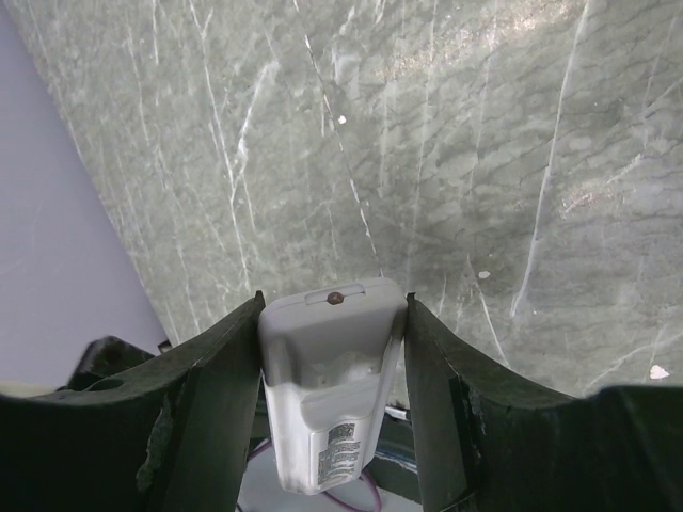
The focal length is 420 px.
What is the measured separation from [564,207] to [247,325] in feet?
0.609

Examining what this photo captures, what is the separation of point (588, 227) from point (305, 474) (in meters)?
0.186

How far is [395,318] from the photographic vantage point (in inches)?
5.17

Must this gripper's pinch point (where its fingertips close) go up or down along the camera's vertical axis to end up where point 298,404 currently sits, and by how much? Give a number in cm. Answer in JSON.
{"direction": "down", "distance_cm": 3.3}

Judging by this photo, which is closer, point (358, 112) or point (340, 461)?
point (340, 461)

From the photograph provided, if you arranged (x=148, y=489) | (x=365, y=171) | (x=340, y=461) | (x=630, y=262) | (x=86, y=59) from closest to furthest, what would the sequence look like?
(x=148, y=489) → (x=340, y=461) → (x=630, y=262) → (x=365, y=171) → (x=86, y=59)

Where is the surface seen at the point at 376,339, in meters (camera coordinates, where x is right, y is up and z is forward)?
(0.008, -0.027, 0.133)

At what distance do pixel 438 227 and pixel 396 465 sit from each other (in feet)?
0.883

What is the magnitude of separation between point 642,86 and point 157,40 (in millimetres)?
390

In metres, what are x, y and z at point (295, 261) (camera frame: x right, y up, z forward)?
(-0.051, -0.007, 0.393)

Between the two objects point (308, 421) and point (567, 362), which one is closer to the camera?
point (308, 421)

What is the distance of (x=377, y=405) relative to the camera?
15.6cm

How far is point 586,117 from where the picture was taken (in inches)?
7.90

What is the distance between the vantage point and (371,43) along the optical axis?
25.5 cm

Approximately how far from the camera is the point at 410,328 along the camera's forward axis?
11.2 cm

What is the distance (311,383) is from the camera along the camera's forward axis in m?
0.137

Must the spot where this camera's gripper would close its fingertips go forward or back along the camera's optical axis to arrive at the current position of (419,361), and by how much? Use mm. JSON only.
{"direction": "back", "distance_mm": 51}

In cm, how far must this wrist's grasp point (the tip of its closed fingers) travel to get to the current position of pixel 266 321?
3.1

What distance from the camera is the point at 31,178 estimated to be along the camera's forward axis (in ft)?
2.014

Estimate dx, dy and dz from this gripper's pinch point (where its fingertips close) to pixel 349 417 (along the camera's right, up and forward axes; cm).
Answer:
(0.5, -4.2, 0.5)

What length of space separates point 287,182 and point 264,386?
23.7cm

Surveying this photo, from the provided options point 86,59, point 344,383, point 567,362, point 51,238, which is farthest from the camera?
point 51,238

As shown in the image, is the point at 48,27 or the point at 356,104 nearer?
the point at 356,104

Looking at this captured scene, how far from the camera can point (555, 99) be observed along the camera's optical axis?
0.206 metres

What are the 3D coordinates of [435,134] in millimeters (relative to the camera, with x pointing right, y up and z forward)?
(52, 72, 253)

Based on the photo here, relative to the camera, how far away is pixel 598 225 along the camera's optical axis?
0.712 feet

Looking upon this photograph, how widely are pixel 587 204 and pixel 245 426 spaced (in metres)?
0.198
